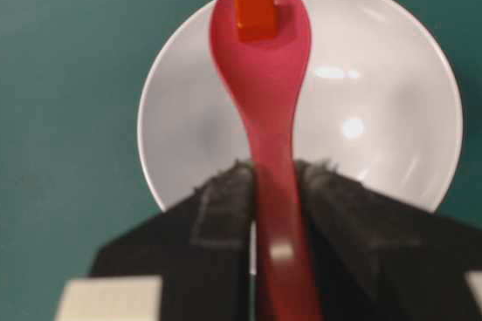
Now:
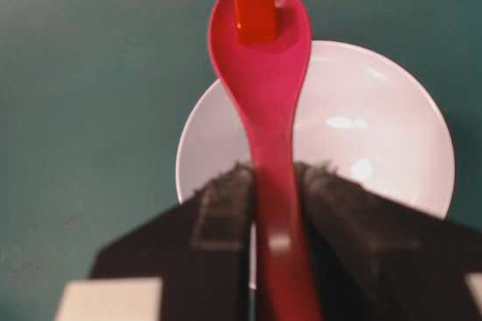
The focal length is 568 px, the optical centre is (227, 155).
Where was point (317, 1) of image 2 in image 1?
out of view
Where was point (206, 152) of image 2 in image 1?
[175, 102]
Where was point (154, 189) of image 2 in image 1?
[117, 143]
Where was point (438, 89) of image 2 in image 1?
[444, 38]
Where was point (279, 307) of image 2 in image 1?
moved
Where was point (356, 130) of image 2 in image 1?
[349, 82]
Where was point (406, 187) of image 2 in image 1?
[403, 150]
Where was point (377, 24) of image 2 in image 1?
out of view
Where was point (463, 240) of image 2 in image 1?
on the gripper
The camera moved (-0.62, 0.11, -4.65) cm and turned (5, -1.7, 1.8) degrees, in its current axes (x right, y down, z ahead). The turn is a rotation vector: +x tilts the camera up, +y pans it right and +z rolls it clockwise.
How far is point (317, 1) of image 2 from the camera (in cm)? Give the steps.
Match in image 1: out of view, so can't triangulate
Estimated depth ≈ 42.6 cm
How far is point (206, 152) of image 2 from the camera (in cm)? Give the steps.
Match in image 1: (175, 102)
Lens distortion: small
Without the rotation = (175, 102) rotated by (-5, 1.7, -1.8) degrees = (191, 153)
Parallax in x = 191 - 206 = -15 px
Pixels from centre = 191 - 227 = -36 px
Depth = (focal length × move right - pixels from centre × move ahead) / parallax = (568 × (-0.62) - (-36) × (-4.65)) / (-15) = (-352.16 - 167.4) / (-15) = -519.56 / (-15) = 34.6 cm
